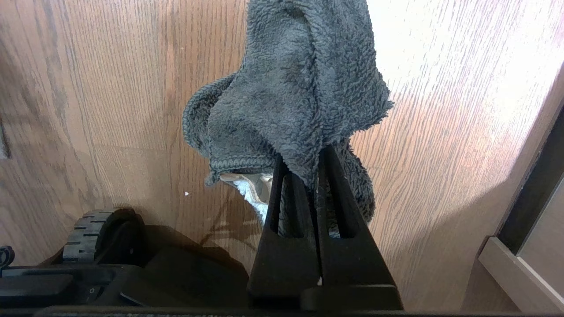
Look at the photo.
[request] Roughly how far is the point at [480, 213] from the point at [68, 70] in the actual scene? Give it in mm.
[reply] 728 mm.
[request] From the camera's point of view, which is nearer: the point at [515, 63] or the point at [21, 176]?
[reply] The point at [515, 63].
[request] Does the point at [480, 213] or the point at [105, 59] sit farther from the camera?
[reply] The point at [480, 213].
[request] Assess if the point at [47, 175] is at a larger distance from the camera than the point at [68, 70].
[reply] Yes.
